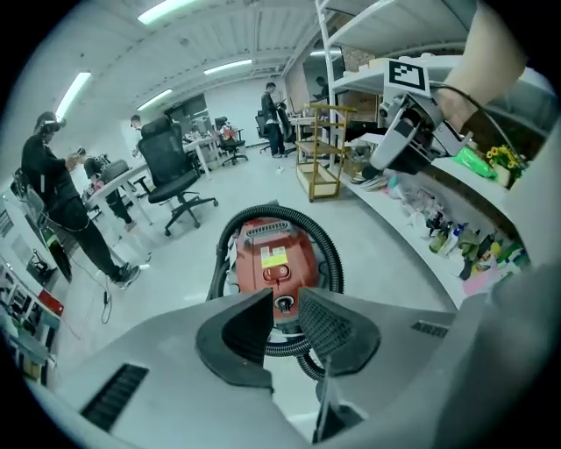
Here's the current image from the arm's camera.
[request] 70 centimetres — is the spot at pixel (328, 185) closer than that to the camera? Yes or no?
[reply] no
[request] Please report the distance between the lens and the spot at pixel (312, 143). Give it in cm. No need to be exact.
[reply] About 130 centimetres from the camera.
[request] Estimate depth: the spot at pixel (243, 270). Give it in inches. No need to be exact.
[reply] 12 inches from the camera.
